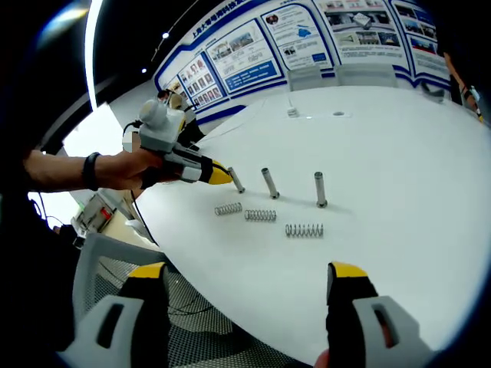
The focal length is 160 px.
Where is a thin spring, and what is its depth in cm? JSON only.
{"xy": [234, 207], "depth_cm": 30.0}
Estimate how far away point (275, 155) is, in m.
0.387
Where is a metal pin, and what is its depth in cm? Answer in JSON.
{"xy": [275, 195], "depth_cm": 27.5}
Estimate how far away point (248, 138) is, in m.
0.547
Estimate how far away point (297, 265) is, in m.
0.175
